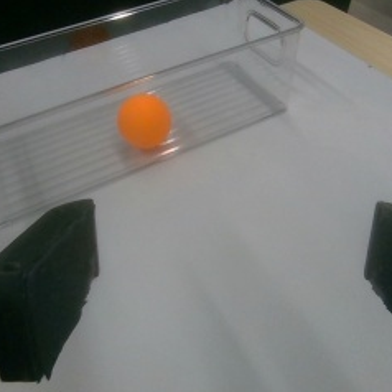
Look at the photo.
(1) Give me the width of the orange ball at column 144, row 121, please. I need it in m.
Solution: My estimate is 0.036 m.
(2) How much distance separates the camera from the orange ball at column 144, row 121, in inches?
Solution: The orange ball at column 144, row 121 sits about 9.5 in away.
